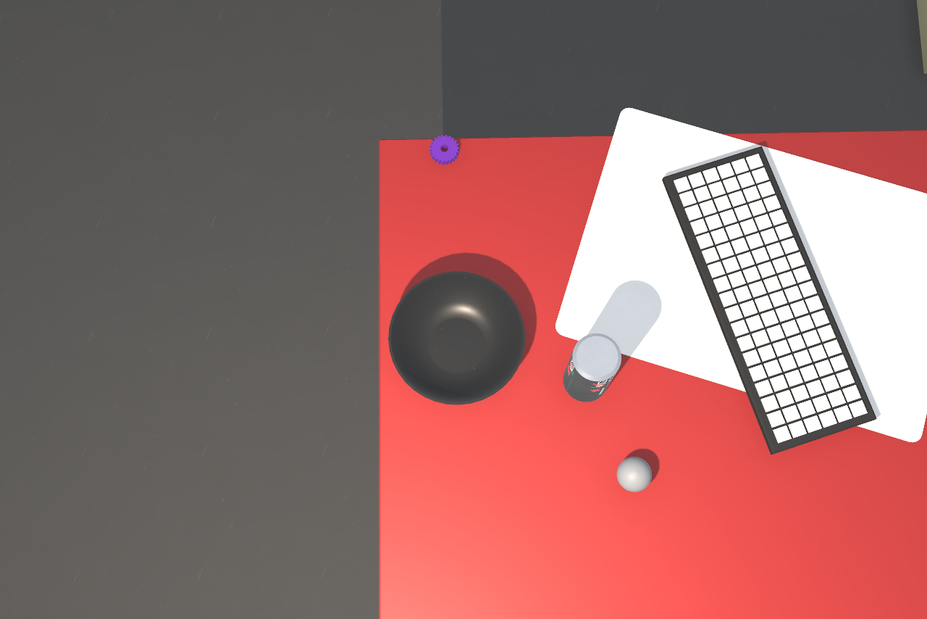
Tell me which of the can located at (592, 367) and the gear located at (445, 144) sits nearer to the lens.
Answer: The can.
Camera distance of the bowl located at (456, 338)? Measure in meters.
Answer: 1.42 m.
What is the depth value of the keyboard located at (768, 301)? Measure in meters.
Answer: 1.42 m.
